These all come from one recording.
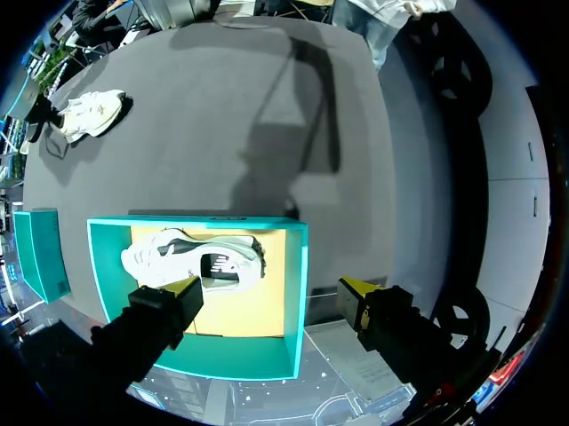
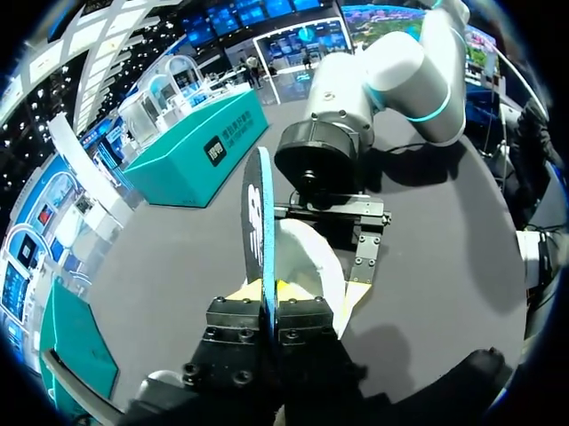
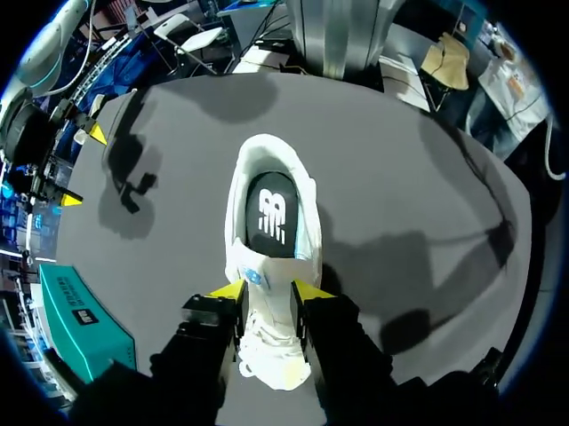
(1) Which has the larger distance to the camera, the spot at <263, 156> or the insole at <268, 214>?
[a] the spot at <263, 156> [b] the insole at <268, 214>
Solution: [b]
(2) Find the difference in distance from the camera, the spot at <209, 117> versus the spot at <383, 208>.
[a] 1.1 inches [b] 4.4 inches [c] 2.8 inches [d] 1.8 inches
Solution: [c]
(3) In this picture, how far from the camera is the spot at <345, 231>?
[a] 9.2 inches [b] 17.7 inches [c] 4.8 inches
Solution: [a]
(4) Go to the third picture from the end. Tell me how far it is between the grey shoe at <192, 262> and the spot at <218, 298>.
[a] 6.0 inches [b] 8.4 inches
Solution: [a]
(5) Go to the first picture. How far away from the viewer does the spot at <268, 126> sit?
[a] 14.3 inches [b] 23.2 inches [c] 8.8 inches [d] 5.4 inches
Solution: [a]
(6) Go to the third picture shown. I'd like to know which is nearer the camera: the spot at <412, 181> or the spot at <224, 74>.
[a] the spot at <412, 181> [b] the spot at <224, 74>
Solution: [a]
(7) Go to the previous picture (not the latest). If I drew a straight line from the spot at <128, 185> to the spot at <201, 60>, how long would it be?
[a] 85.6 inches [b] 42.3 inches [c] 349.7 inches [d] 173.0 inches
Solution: [d]
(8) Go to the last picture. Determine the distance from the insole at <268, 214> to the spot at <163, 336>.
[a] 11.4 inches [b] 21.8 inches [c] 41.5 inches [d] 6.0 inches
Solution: [a]
